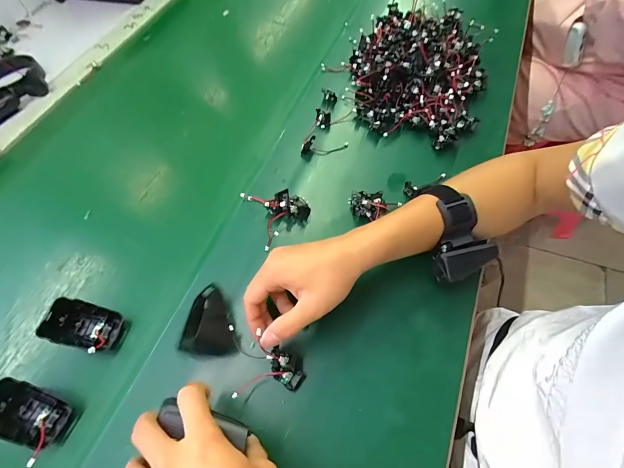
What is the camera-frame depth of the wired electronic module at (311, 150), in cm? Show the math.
Opposite edges: (301, 145), (348, 143)
Physical size across the line of sight ~ 6.4 cm
Size in the image = sqrt((348 - 301)**2 + (145 - 143)**2) = 47 px
Focal length ~ 340 px
Distance = focal length * physical size / size in the image = 340 * 6.4 / 47 = 46.3 cm
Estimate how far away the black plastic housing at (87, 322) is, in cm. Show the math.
Opposite edges: (46, 314), (121, 338)
Physical size across the line of sight ~ 8.2 cm
Size in the image = sqrt((121 - 46)**2 + (338 - 314)**2) = 79 px
Distance = focal length * physical size / size in the image = 340 * 8.2 / 79 = 35.3 cm
